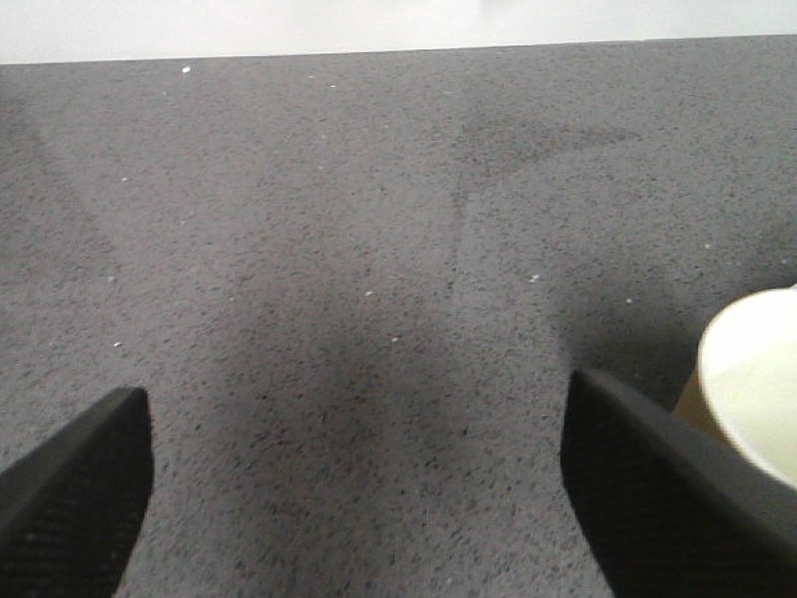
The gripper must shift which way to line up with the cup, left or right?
Right.

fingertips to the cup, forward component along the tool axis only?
Approx. 12.9 centimetres.

